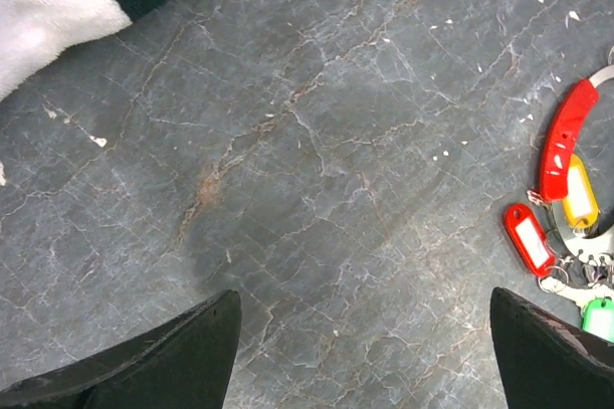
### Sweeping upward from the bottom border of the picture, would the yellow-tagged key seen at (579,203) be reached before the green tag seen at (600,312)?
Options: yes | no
no

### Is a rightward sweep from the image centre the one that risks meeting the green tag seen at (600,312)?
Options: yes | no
yes

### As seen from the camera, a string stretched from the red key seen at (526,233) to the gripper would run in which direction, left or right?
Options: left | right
left

